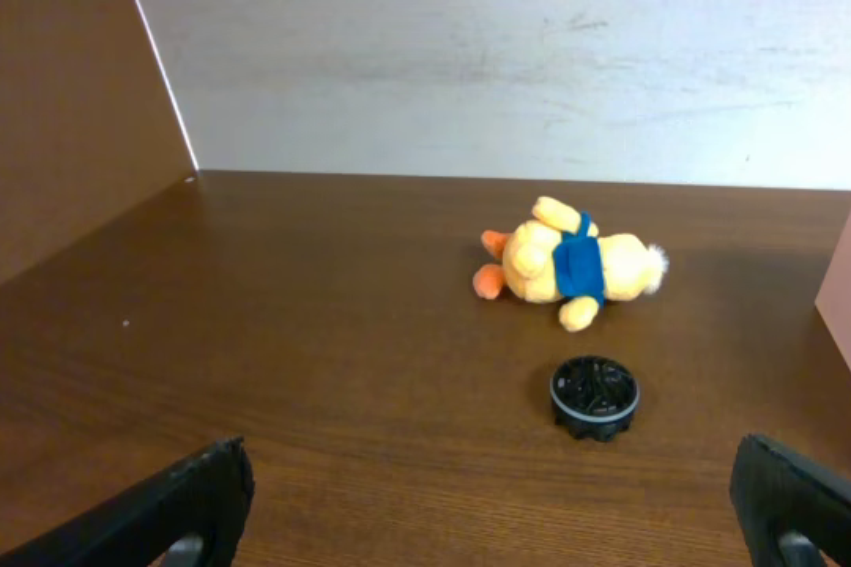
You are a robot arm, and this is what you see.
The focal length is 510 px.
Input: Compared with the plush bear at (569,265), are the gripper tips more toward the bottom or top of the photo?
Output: bottom
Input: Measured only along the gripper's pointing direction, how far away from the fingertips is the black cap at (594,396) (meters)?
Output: roughly 0.170 m
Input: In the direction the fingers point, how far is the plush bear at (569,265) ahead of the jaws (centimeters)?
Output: roughly 27.0 cm
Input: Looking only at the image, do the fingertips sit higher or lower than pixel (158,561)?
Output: higher
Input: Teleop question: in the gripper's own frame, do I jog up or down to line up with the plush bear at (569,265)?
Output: down
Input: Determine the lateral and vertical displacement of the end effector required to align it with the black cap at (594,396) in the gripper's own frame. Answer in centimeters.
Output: right 5.8 cm and down 11.9 cm
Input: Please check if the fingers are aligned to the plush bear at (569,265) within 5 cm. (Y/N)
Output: N
